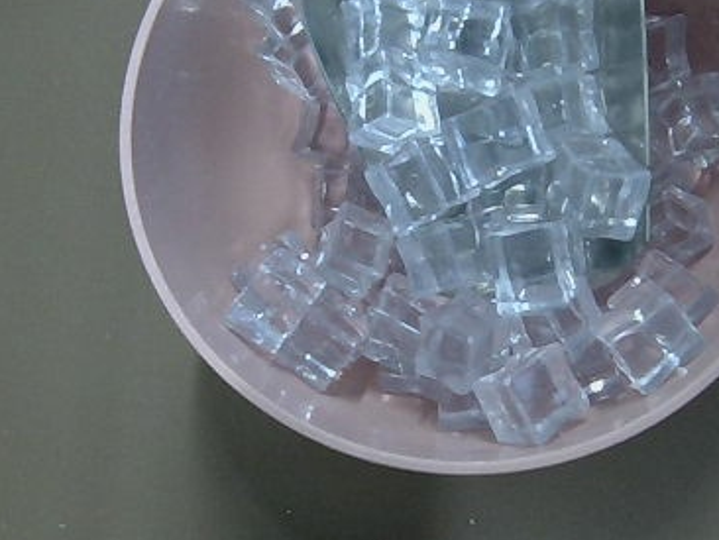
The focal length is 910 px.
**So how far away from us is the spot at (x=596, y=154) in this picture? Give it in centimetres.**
26.3

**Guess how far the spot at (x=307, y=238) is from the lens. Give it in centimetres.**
34.0

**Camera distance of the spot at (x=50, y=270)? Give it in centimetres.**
37.3

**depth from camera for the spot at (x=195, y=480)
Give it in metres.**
0.347

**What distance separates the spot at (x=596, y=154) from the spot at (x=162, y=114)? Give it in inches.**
5.2

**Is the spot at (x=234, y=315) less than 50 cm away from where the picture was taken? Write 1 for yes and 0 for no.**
1

